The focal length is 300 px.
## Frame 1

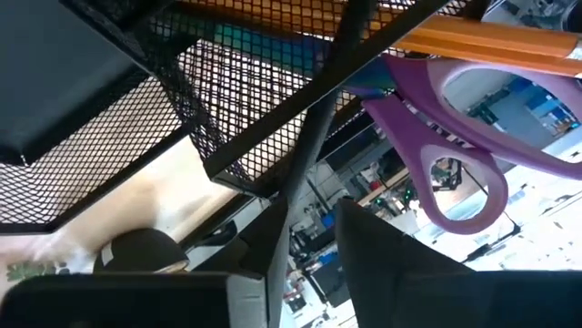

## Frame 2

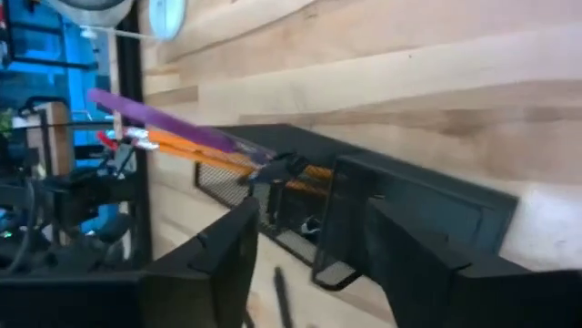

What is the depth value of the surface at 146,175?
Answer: 58.1cm
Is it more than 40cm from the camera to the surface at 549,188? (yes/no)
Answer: no
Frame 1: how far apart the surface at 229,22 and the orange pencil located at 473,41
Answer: 8.8cm
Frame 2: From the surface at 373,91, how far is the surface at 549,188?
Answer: 12.8cm
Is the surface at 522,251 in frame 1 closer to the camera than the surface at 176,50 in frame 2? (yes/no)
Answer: no
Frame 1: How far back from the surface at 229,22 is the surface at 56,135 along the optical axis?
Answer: 5.3cm
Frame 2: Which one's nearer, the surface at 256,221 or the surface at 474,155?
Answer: the surface at 256,221
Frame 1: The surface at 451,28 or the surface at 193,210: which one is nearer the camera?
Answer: the surface at 451,28
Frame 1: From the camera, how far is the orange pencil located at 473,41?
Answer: 10.3cm
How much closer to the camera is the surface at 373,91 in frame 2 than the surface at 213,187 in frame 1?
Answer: 13.2cm
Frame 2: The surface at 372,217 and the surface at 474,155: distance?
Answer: 12.9cm
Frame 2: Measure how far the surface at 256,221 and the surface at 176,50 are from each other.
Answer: 43.9cm
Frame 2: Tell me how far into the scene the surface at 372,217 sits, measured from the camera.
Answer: 10.4cm
